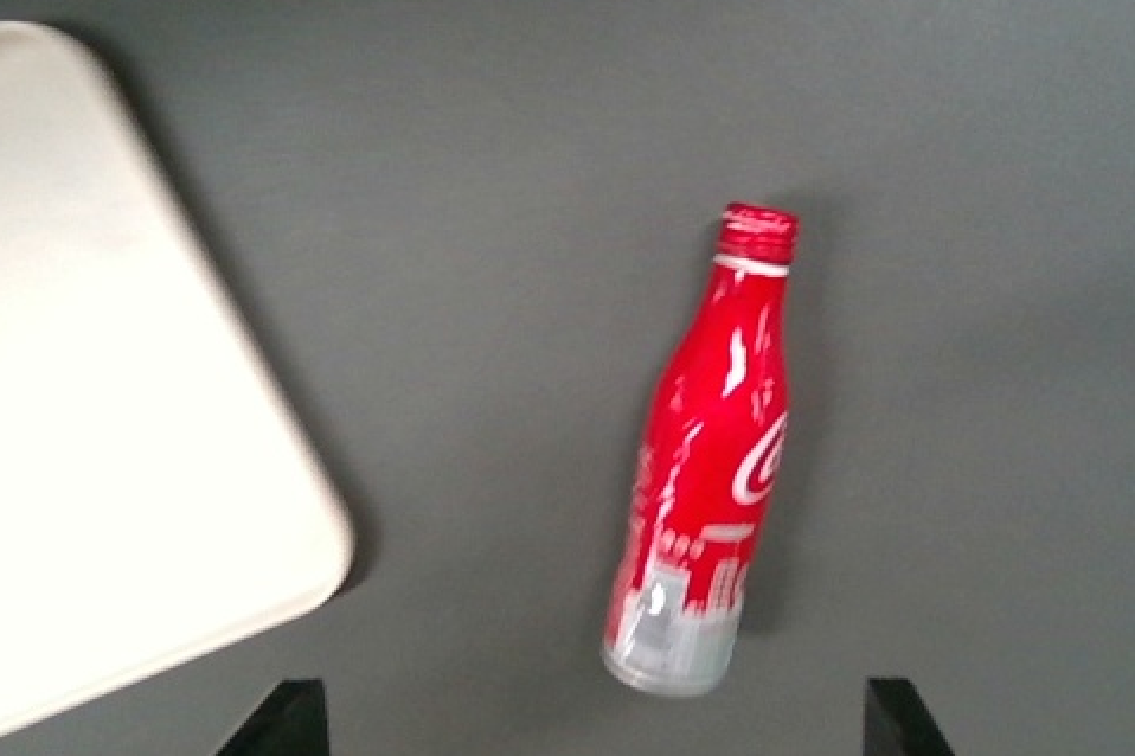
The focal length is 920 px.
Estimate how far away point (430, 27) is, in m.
0.343
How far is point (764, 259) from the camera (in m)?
0.325
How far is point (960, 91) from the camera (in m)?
0.337
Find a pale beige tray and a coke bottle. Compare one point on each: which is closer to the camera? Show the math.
Pale beige tray: at (67, 408), depth ~ 38.8 cm
Coke bottle: at (704, 465), depth ~ 33.0 cm
Depths: 33.0 < 38.8
Answer: coke bottle
